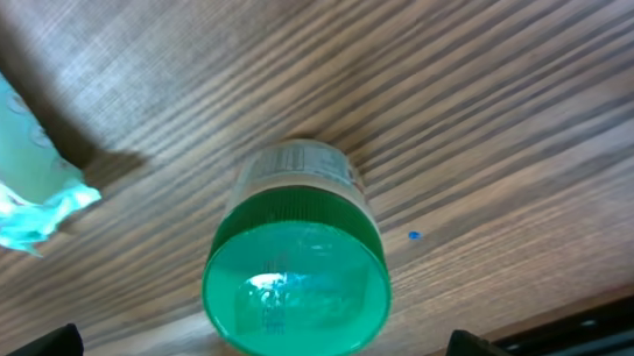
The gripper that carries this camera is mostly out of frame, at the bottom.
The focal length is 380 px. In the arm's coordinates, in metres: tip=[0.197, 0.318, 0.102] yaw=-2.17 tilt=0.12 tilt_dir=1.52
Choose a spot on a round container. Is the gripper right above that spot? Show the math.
Round container: at (296, 285)
Spot straight below the gripper: (274, 268)
Error right in the image ≈ 0.007 m
Error up in the image ≈ -0.007 m
Image right, in the arm's axes = (cos(yaw), sin(yaw)) = (cos(-2.17), sin(-2.17)) = (-0.564, -0.826)
Image up, in the arm's axes = (-sin(yaw), cos(yaw)) = (0.826, -0.564)
Move = error right * image right + error up * image up = 0.007 * (-0.564, -0.826) + (-0.007) * (0.826, -0.564) = (-0.010, -0.002) m
Goal = tip + move = (0.197, 0.318) + (-0.010, -0.002) = (0.187, 0.316) m
Length of the move = sqrt((-0.010)^2 + (-0.002)^2) = 0.010 m
Lined up (within 0.02 m)? 0.010 < 0.02, so yes
